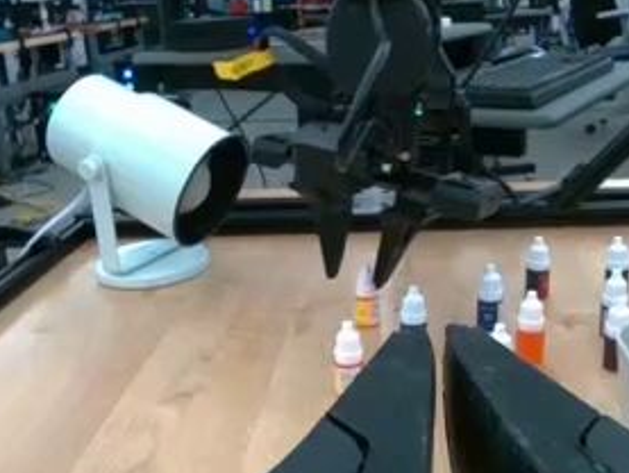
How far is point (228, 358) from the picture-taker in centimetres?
52.6

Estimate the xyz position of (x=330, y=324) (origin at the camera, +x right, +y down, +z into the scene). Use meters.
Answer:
(0.013, 0.066, 0.565)

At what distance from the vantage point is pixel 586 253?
65.9 cm

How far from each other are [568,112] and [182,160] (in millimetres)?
678

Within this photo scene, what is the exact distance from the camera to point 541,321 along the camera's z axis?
47.9 cm

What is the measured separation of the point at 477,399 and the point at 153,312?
1.784 feet

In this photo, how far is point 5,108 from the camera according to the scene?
146.86 inches

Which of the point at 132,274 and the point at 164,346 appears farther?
the point at 132,274

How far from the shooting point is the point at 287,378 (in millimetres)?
493

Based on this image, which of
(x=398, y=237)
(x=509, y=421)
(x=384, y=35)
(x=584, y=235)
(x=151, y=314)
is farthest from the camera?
(x=584, y=235)

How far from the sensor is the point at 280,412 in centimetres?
45.5

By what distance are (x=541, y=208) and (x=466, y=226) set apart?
0.257ft

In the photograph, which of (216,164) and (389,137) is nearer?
(389,137)

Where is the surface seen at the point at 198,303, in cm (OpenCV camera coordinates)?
(-9.5, 5.5, 61.9)

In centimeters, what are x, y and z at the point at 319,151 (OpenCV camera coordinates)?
(0.4, -5.2, 44.8)

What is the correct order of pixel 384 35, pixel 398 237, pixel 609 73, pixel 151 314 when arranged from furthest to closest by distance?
pixel 609 73, pixel 151 314, pixel 398 237, pixel 384 35

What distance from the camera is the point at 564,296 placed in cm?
58.1

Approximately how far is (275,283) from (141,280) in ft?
0.38

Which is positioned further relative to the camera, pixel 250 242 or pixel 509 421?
pixel 250 242

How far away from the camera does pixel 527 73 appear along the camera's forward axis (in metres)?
1.11

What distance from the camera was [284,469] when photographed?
66 millimetres

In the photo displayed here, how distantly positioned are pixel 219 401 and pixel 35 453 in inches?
4.30

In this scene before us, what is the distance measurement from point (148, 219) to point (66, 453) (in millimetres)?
231
